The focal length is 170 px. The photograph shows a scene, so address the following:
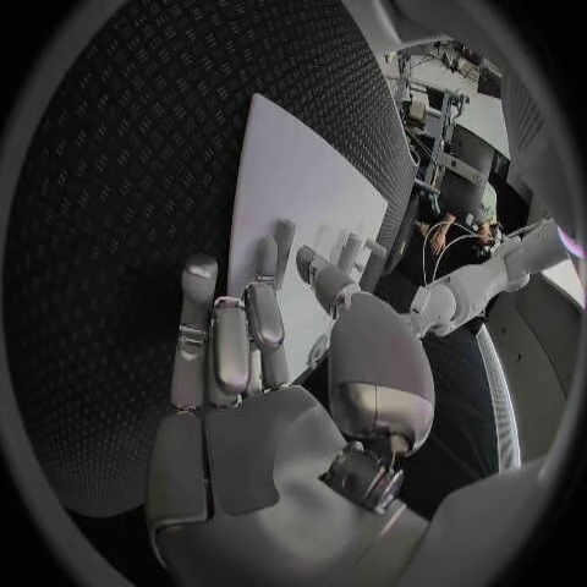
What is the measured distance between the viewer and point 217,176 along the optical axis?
0.289ft

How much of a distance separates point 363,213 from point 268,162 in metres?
0.214

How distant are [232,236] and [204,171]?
1.67 inches

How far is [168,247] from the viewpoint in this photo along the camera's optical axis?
0.278 ft

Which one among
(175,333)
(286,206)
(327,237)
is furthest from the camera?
(327,237)

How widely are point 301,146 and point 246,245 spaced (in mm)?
82

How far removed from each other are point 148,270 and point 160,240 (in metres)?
0.018

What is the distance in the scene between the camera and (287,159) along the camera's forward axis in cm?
11.5

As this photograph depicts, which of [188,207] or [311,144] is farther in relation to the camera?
[311,144]

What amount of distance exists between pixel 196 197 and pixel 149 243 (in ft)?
0.119

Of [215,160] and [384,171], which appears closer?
[215,160]

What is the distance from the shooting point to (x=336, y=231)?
21.6cm

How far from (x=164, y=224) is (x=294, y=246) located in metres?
0.120

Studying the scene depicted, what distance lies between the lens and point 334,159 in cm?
15.1

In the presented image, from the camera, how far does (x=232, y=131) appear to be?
0.262 ft

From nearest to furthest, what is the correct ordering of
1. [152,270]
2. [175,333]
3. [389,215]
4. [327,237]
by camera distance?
[152,270]
[175,333]
[327,237]
[389,215]

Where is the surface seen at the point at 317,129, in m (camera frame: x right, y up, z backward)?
(0.026, 0.121, -0.121)

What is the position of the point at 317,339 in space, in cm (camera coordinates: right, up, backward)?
(6.4, -8.5, -36.5)

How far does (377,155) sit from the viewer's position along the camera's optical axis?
0.706ft

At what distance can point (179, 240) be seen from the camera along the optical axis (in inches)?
3.48

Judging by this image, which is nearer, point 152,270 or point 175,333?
point 152,270

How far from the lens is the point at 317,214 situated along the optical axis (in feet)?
0.562

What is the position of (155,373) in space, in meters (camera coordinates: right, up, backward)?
(-0.117, -0.057, -0.109)
